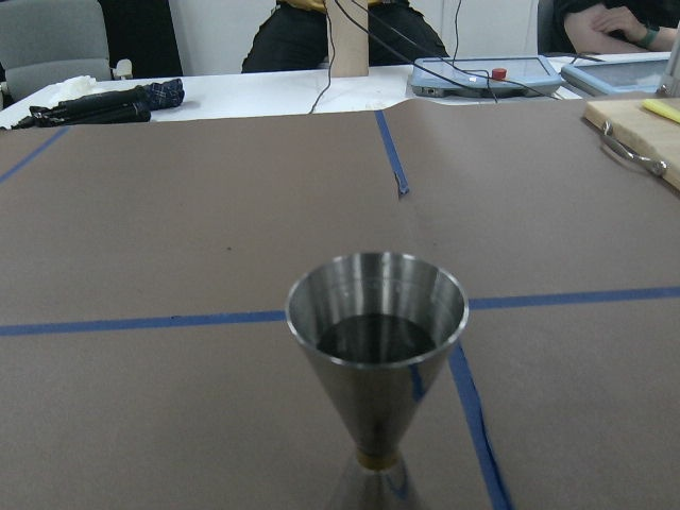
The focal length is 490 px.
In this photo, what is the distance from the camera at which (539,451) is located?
0.221m

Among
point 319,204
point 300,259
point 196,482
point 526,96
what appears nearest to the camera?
point 196,482

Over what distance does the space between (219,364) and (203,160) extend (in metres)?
0.305

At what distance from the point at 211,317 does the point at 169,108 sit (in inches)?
33.60

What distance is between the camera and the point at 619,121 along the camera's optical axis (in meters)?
0.514

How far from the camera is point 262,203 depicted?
1.423ft

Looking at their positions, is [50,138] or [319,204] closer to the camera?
[319,204]

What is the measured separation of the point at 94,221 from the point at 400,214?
10.19 inches

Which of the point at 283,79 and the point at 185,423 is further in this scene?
the point at 283,79

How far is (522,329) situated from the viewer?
0.939ft

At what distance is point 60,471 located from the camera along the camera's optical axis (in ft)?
0.733

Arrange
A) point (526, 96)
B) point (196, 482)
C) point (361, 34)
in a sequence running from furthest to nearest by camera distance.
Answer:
point (361, 34), point (526, 96), point (196, 482)

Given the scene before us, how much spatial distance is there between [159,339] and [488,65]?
1.035 meters

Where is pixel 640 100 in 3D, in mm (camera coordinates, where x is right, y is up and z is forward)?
(339, 178, 556)

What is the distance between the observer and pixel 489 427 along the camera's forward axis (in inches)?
9.15

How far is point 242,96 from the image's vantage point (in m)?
1.094

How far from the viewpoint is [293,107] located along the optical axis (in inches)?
39.72

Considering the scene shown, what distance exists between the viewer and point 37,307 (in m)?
0.326

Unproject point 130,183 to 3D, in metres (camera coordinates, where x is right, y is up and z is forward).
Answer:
(-0.206, 0.073, 0.483)

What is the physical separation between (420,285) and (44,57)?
7.837 ft

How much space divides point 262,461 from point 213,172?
0.336 metres

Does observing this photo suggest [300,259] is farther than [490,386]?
Yes

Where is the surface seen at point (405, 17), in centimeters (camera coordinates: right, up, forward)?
(18.8, 69.9, 143.6)
